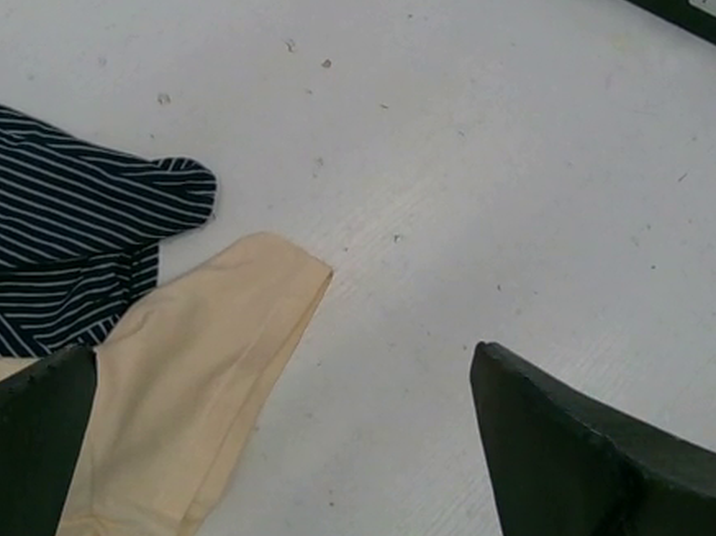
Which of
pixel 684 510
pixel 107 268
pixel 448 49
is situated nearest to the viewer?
pixel 684 510

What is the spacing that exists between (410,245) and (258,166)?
0.11 m

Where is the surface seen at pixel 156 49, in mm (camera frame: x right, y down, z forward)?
(-129, -139, 395)

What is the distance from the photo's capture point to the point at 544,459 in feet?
0.35

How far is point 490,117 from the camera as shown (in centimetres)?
42.9

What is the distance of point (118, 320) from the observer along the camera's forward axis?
1.127ft

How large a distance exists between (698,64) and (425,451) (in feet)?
1.12

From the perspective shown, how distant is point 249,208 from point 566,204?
20.5 centimetres

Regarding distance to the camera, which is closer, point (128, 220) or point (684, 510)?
point (684, 510)

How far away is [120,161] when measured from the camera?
1.182 ft

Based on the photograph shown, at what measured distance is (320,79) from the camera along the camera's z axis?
0.41 metres

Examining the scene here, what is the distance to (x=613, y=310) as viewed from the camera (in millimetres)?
413

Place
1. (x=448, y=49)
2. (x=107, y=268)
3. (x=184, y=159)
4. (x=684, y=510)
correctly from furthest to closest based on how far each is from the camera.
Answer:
(x=448, y=49), (x=184, y=159), (x=107, y=268), (x=684, y=510)

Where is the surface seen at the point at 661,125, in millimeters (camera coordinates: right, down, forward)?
(210, -99, 451)

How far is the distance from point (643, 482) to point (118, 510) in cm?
29.1

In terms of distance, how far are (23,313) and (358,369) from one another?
0.619 ft

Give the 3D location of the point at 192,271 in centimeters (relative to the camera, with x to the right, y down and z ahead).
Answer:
(-9.3, 0.2, 35.5)

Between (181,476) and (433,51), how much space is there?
30.9cm

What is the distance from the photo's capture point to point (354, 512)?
0.35 metres

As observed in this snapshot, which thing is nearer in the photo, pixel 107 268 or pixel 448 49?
pixel 107 268

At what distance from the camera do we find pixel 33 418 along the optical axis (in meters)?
0.11

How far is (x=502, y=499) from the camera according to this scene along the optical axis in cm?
13.0

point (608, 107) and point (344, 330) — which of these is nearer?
point (344, 330)
